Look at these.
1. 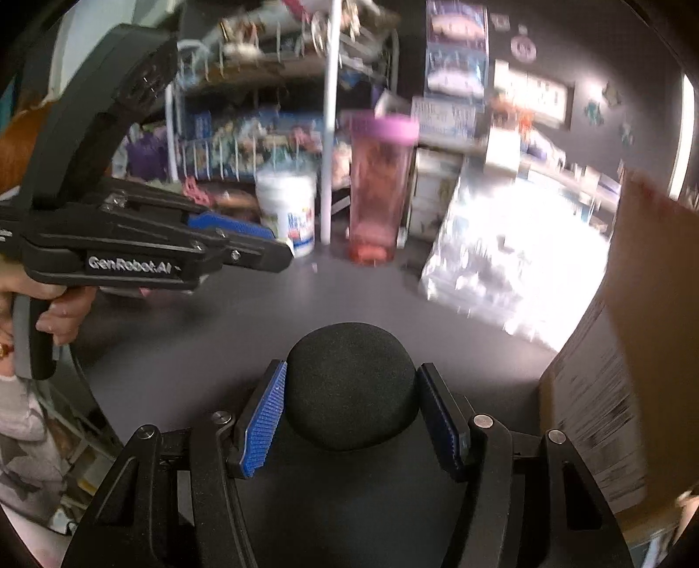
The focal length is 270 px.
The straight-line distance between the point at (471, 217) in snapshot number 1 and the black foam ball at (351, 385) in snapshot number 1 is 245 mm.
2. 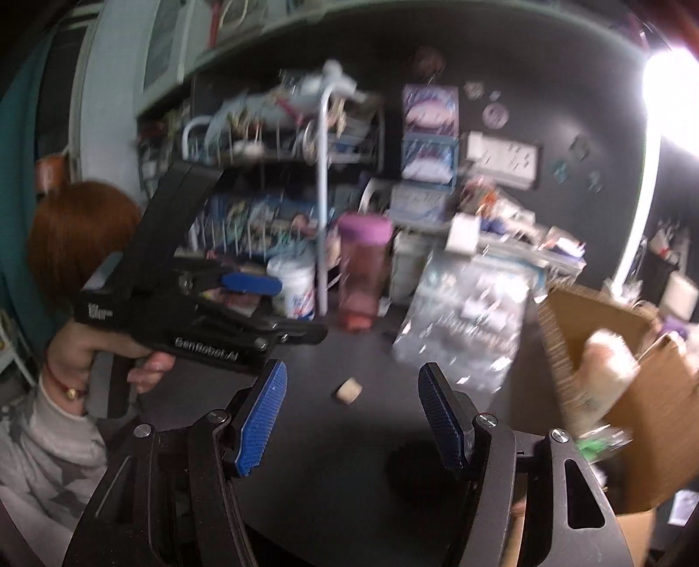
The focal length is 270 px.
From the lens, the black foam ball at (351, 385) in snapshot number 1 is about 109 mm away.
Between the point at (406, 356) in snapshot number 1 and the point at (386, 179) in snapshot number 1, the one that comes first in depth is the point at (406, 356) in snapshot number 1.
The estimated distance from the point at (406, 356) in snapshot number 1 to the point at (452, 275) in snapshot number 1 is 169 mm.
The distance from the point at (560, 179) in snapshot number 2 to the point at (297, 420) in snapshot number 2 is 610 mm.
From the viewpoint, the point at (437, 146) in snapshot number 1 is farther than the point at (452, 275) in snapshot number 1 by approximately 54 mm.
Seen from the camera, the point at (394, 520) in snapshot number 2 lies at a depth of 169 mm.
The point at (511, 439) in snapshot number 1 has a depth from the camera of 61 mm.
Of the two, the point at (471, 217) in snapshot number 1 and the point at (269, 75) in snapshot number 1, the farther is the point at (269, 75) in snapshot number 1.
